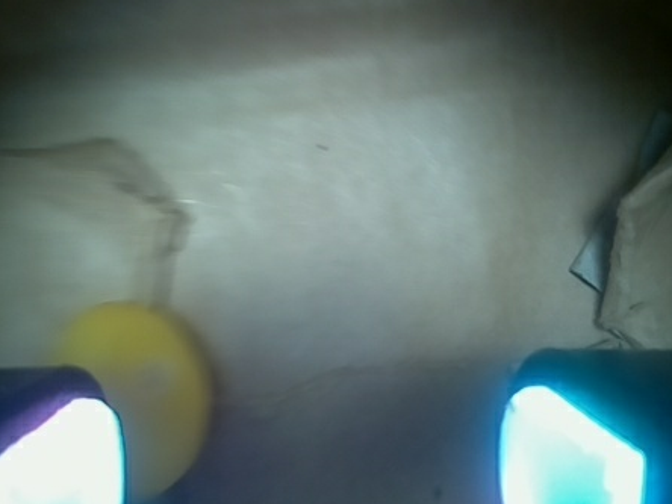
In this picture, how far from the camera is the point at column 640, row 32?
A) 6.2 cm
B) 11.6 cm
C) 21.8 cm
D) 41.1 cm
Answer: B)
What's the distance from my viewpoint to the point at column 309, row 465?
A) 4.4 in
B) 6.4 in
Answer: A)
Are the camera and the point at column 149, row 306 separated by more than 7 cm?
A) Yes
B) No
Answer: A)
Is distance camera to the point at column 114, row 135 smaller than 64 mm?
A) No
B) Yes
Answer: A)
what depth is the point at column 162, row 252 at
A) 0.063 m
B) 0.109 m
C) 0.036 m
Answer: B)
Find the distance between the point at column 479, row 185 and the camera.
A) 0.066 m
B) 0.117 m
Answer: B)
